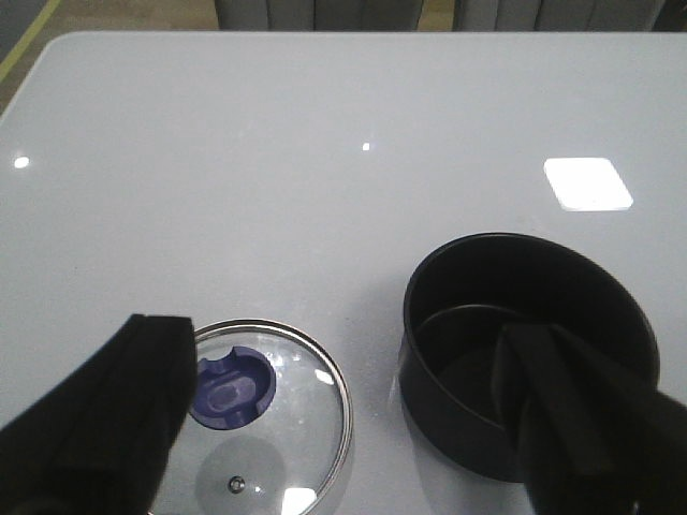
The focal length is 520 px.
(1) What's the depth of the spot at pixel (536, 265) in this frame in inches? Digits only.
Solution: 16.2
(2) From where this photo was taken, how far away is the spot at pixel (586, 185) in inches? Digits only.
Solution: 23.4
(3) How far is the spot at pixel (71, 238) from me, looking through this camera in inches? Digits only.
Solution: 20.1
(4) Depth to the spot at pixel (254, 342), please. Give it in inches. Digits only.
Solution: 17.3
